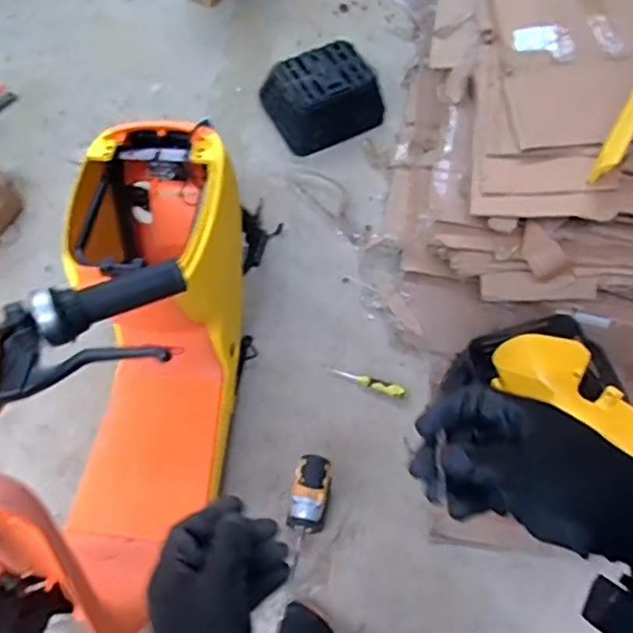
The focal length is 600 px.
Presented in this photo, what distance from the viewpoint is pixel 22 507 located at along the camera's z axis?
0.62 meters

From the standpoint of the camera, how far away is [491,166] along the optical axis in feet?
4.31

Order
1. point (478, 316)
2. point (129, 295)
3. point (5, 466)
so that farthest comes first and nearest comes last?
point (478, 316)
point (5, 466)
point (129, 295)

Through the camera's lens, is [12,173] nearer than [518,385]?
No

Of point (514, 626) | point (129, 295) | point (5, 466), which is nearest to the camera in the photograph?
point (129, 295)

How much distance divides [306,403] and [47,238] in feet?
2.67

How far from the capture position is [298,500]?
3.482 feet

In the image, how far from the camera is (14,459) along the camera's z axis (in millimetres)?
1310

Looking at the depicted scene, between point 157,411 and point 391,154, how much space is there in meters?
0.97

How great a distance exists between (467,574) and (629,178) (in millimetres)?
866

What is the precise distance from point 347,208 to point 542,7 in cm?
67.6

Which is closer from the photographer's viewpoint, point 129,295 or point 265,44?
point 129,295

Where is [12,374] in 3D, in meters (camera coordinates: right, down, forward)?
(-0.260, 0.050, 0.518)

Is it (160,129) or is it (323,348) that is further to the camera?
(323,348)

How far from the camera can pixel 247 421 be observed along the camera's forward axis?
134.7cm

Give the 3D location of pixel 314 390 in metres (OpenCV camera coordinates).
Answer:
(-0.005, 0.173, 1.417)

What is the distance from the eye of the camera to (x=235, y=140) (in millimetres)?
1760

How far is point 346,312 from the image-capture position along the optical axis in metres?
1.52

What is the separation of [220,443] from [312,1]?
154.8 centimetres

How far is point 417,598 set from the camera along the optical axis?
3.962 ft

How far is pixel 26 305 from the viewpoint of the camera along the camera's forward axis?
1.787 ft

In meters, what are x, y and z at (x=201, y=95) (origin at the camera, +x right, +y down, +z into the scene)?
(-0.344, -0.662, 1.809)

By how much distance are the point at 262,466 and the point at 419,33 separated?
1438 millimetres
